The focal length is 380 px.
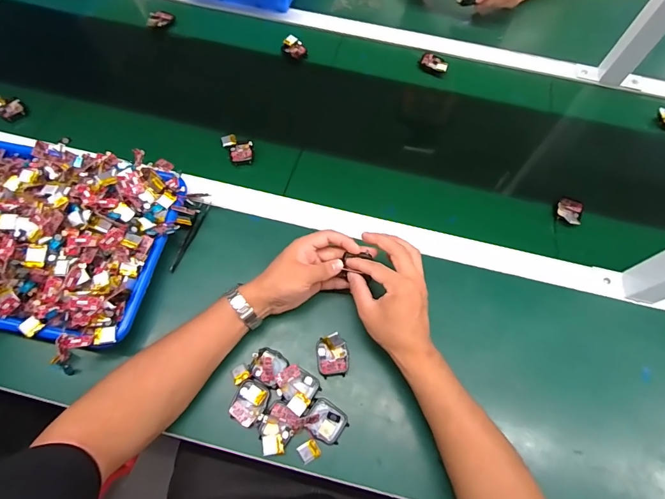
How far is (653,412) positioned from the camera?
0.458 m

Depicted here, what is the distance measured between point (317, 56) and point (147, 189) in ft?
1.323

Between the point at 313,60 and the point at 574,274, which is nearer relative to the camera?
the point at 574,274

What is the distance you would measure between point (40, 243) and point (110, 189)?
0.320ft

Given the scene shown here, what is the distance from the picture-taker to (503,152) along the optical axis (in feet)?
3.467

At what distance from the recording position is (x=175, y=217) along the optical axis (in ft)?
1.686

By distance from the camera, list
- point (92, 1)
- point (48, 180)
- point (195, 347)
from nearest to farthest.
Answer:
1. point (195, 347)
2. point (48, 180)
3. point (92, 1)

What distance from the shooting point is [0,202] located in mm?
462

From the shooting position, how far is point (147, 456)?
0.997 m

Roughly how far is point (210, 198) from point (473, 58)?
0.533 meters

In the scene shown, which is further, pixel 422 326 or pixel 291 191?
pixel 291 191

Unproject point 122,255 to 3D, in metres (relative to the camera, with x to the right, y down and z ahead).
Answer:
(-0.255, 0.007, 0.460)

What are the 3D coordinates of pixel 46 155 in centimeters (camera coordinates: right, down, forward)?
(-36.8, -12.1, 48.7)

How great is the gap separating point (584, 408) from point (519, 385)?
75 mm

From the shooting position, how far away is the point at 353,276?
1.481 feet

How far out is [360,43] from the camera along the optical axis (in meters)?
0.737

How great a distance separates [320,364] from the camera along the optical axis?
18.09 inches

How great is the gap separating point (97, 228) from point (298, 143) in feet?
1.533

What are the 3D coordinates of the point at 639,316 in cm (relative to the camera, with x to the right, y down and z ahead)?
(40.0, 8.7, 49.4)

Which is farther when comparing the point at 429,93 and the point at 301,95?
the point at 429,93

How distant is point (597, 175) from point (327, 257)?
0.676 metres

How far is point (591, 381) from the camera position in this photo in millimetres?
471

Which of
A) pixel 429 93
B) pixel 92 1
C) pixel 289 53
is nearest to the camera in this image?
pixel 289 53
